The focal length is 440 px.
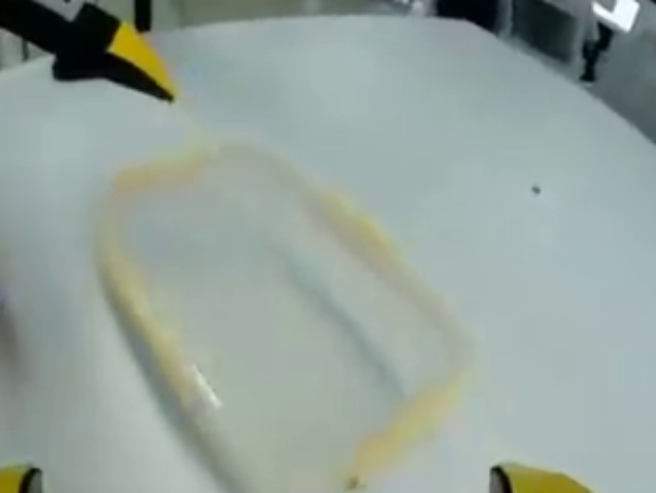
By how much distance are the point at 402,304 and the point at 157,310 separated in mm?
152

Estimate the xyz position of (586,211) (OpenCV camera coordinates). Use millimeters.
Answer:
(292, -41, 435)

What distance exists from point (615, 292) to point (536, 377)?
16.1 cm

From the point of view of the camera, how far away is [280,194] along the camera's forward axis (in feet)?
1.09

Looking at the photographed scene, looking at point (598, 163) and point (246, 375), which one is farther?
point (598, 163)

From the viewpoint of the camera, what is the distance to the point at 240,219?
1.003 ft

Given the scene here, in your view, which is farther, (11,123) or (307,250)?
(11,123)

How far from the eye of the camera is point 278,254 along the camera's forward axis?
0.29 m

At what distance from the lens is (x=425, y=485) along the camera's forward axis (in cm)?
19.8

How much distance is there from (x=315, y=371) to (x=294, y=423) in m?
0.03

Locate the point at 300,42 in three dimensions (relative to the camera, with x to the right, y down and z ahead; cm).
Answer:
(-3.2, -29.9, 59.8)

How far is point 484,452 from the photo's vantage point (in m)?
0.22

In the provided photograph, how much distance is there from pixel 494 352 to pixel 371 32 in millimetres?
637

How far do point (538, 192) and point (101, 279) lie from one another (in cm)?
41.6

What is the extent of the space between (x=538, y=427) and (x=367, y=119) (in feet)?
1.11

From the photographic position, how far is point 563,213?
1.362 feet

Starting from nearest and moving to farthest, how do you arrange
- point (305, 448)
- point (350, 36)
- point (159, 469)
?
1. point (159, 469)
2. point (305, 448)
3. point (350, 36)

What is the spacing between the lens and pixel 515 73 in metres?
0.76

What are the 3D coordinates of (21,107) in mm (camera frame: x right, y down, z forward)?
(-314, -153, 364)

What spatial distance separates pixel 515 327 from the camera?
28.8cm

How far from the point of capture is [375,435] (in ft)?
0.70

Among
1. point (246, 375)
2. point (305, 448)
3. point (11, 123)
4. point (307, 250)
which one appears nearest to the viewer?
point (305, 448)

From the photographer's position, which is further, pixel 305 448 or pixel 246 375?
pixel 246 375
